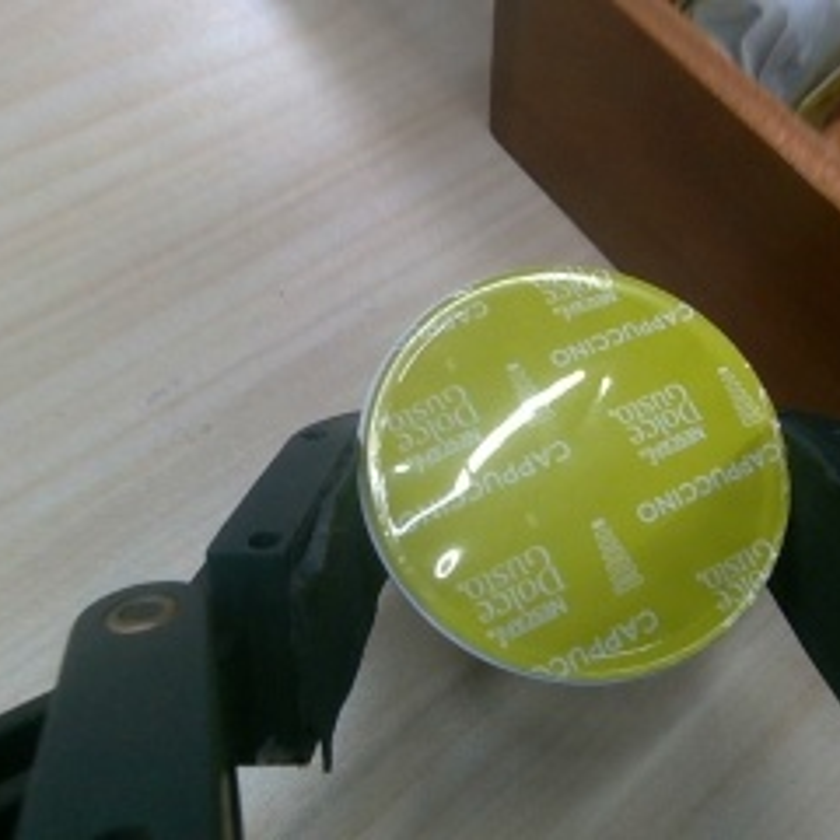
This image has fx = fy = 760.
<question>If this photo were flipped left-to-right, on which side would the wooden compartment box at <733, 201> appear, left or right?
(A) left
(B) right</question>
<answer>(A)</answer>
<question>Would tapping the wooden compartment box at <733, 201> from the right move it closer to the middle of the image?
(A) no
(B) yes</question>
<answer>(B)</answer>
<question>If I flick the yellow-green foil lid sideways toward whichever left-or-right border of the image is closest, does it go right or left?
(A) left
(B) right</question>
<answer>(B)</answer>
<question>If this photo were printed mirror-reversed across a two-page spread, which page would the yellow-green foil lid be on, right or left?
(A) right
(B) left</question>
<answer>(B)</answer>
